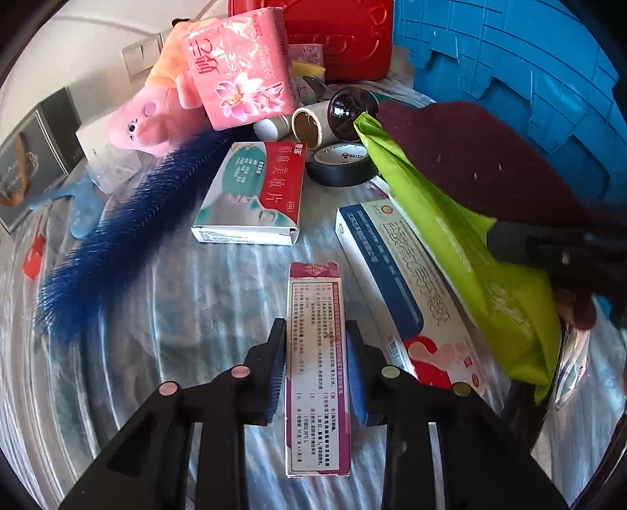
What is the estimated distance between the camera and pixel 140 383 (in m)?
0.103

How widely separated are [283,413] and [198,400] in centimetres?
5.3

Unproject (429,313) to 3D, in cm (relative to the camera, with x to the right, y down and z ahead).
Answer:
(5.6, 2.3, 10.4)

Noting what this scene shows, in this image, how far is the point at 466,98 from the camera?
22.0 cm

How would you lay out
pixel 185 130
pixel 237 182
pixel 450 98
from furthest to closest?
pixel 450 98
pixel 185 130
pixel 237 182

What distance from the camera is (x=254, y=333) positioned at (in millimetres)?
125

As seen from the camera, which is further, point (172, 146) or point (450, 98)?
point (450, 98)

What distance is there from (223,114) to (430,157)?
0.199 meters

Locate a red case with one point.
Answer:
[341,35]

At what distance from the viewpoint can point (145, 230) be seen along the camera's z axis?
5.96 inches

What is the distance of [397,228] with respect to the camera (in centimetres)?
13.2

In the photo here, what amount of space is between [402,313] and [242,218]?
109 mm

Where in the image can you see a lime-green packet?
[470,267]

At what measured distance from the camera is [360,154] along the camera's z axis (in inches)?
7.19

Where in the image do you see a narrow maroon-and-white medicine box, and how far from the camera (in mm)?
(315, 392), 93 mm

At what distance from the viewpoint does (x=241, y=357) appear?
0.385 feet

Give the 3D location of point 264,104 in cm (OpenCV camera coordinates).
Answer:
(-4.4, -14.8, 18.3)

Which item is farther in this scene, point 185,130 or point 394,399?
point 185,130

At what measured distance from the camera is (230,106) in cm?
18.1

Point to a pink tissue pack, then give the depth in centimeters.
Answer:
(239, 66), 14.7 centimeters

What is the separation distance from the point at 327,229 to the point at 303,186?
0.047 meters

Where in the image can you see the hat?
(470, 156)

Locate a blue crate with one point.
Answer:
(509, 59)
